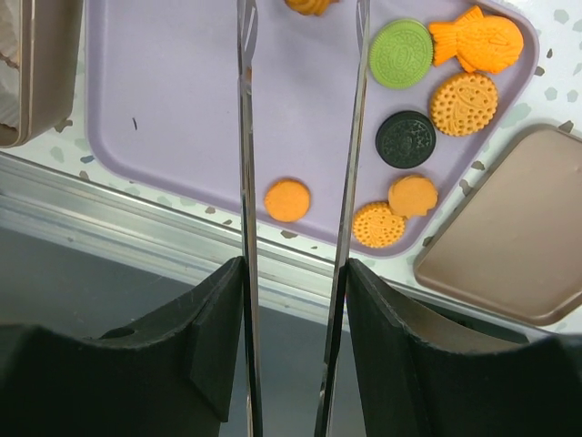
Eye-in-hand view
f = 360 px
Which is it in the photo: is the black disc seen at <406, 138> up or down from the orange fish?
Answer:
Down
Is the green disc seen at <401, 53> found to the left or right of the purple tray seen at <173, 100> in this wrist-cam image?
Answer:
Right
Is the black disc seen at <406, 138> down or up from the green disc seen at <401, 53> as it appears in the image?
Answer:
Down
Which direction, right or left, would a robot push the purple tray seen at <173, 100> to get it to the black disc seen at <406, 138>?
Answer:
Right
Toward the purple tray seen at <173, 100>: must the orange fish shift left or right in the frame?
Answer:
Left
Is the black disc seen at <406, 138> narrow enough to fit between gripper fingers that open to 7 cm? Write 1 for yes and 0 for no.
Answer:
1
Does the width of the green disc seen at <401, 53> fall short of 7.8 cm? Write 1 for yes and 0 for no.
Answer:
1
